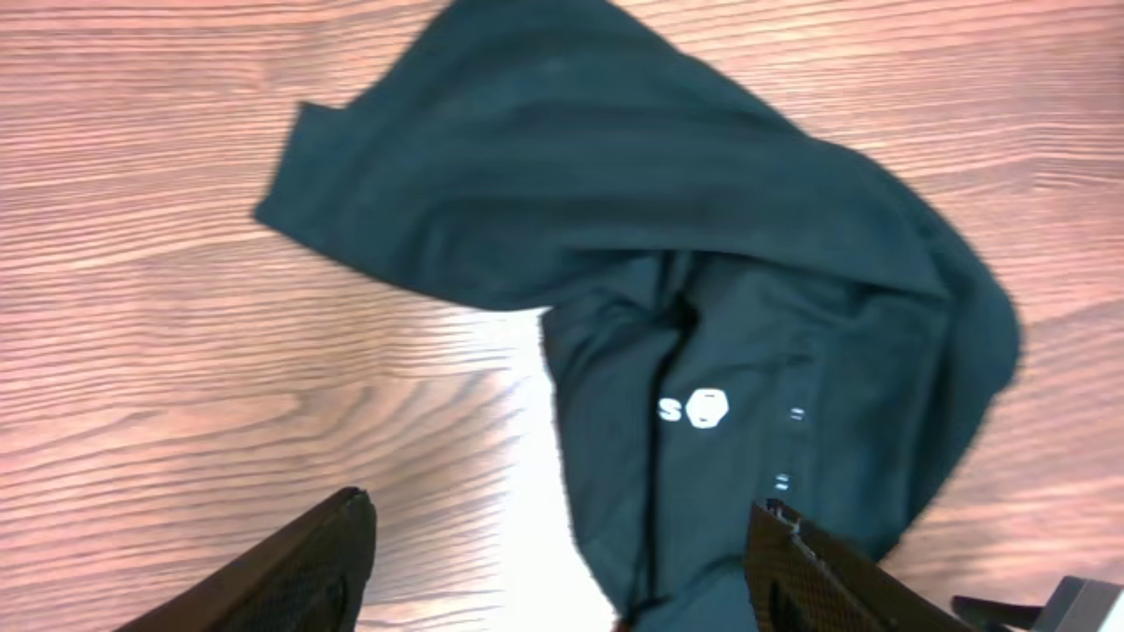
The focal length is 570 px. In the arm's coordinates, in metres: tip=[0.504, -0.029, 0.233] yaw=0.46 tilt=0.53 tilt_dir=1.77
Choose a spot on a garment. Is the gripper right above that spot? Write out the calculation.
Garment: at (555, 172)
Going straight down, the gripper lands at: (499, 398)
Offset right in the picture ≈ 0.030 m
Offset up in the picture ≈ 0.129 m
Picture right, in the arm's axes = (cos(yaw), sin(yaw)) = (cos(0.46), sin(0.46)) = (0.896, 0.444)
Picture up, in the arm's axes = (-sin(yaw), cos(yaw)) = (-0.444, 0.896)
Move = offset right × picture right + offset up × picture up = 0.030 × (0.896, 0.444) + 0.129 × (-0.444, 0.896) = (-0.030, 0.129) m
New position = tip + move = (0.504, -0.029) + (-0.030, 0.129) = (0.474, 0.100) m
Distance to move = √((-0.030)² + 0.129²) = 0.132 m
Lined up (within 0.02 m)? 0.132 ≥ 0.02, so no
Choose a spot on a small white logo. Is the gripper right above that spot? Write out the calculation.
Small white logo: at (708, 404)
Going straight down, the gripper lands at: (499, 398)
Offset right in the picture ≈ 0.119 m
Offset up in the picture ≈ -0.003 m
Picture right, in the arm's axes = (cos(yaw), sin(yaw)) = (cos(0.46), sin(0.46)) = (0.896, 0.444)
Picture up, in the arm's axes = (-sin(yaw), cos(yaw)) = (-0.444, 0.896)
Move = offset right × picture right + offset up × picture up = 0.119 × (0.896, 0.444) + (-0.003) × (-0.444, 0.896) = (0.108, 0.050) m
New position = tip + move = (0.504, -0.029) + (0.108, 0.050) = (0.612, 0.021) m
Distance to move = √(0.108² + 0.050²) = 0.119 m
Lined up (within 0.02 m)? 0.119 ≥ 0.02, so no
